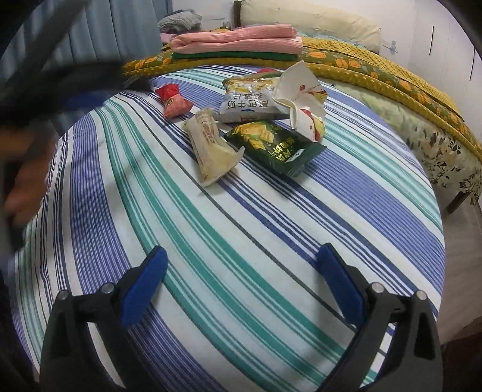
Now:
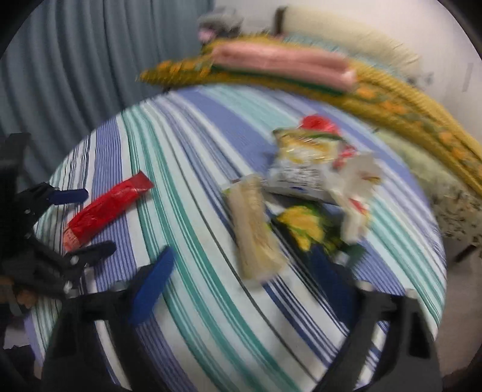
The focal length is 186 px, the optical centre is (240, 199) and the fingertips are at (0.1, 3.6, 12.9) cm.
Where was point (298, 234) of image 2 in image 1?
[251, 138]
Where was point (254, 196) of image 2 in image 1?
[206, 117]
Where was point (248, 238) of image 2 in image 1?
[202, 144]
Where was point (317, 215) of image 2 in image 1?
[268, 124]
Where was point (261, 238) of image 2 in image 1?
[213, 140]
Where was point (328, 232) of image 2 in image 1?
[279, 134]
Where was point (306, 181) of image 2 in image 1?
[253, 103]
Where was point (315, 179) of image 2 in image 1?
[260, 100]
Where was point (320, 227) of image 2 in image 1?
[271, 131]
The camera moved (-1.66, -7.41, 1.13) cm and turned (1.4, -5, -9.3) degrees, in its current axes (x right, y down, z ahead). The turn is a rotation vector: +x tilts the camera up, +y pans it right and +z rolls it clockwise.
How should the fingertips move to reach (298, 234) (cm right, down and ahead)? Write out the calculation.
Same point in image 1: (251, 138)
Lens distortion: small
Without the rotation = (251, 138) rotated by (-1.4, 5, 9.3) degrees = (277, 146)
Shift in y = 146 - 234 = -88 px
Pixels from centre = 146 - 199 = -53 px
Depth = (focal length · move down - pixels from centre · move ahead) / shift = (186 · (-7.41) - (-53) · 1.13) / (-88) = (-1378.26 - (-59.89)) / (-88) = -1318.37 / (-88) = 15.0 cm
Right of the camera ≈ 4.9 cm
Down from the camera ≈ 2.9 cm
Offset = (right, down, depth) - fingertips = (4.9, 2.9, 15.0) - (0.1, 3.6, 12.9) = (4.8, -0.7, 2.1) cm
If I closed now, would that point be between the fingertips? no
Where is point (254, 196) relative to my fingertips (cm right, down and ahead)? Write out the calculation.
Same point in image 1: (206, 117)
Lens distortion: too large to triangulate
Depth ≈ 15.5 cm
Right of the camera = (x - centre x) · depth / focal length = (254 - 240) · 15.5 / 186 = 1.2 cm
Down from the camera = (y - centre y) · depth / focal length = (196 - 199) · 15.5 / 186 = -0.2 cm
Offset = (right, down, depth) - fingertips = (1.2, -0.2, 15.5) - (0.1, 3.6, 12.9) = (1.1, -3.8, 2.6) cm
If I closed now, would that point be between the fingertips? no
